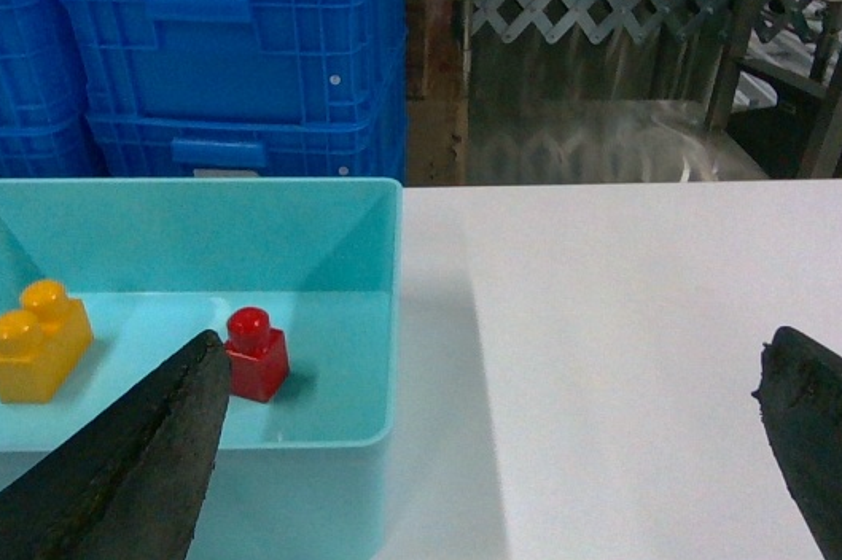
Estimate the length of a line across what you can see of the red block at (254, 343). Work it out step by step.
Real size ≈ 6.0 cm
Edge pixels: (249, 308), (264, 401)
Size in pixels = sqrt((264 - 249)^2 + (401 - 308)^2) = 94 px
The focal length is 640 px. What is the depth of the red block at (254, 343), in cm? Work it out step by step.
Distance = focal length * real size / size in pixels = 640 * 6.0 / 94 = 40.9 cm
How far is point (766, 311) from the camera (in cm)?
51.5
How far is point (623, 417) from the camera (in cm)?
41.4
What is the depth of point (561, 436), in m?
0.399
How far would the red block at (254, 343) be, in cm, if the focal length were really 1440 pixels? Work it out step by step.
Distance = focal length * real size / size in pixels = 1440 * 6.0 / 94 = 91.9 cm
